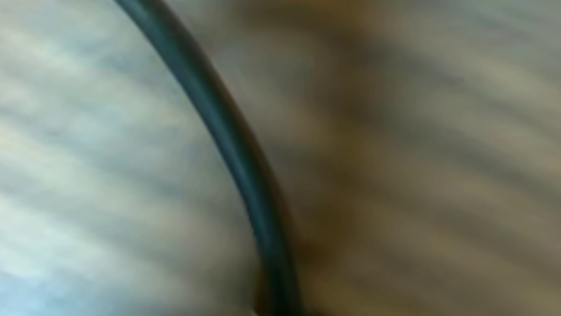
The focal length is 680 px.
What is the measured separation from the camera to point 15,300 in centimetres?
9.9

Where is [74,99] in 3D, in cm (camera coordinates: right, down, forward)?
(-2.8, -0.8, 9.2)

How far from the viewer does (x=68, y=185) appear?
9.5 cm

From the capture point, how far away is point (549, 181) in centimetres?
9.4

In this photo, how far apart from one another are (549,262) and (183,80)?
58 mm

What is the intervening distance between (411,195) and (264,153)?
2.1 centimetres

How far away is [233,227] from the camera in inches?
3.79

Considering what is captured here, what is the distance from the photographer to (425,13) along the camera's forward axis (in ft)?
0.29

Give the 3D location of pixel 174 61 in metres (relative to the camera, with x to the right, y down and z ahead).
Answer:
(-0.014, -0.013, 0.088)

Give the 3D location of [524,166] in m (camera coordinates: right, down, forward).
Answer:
(0.034, 0.001, 0.093)

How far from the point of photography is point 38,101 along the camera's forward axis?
0.303ft

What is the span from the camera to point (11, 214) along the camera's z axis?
9.6 cm

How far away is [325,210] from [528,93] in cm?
3.2

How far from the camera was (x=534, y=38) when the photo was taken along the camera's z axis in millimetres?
89

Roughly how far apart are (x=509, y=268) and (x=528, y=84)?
0.03 metres

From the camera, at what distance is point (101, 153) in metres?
0.09
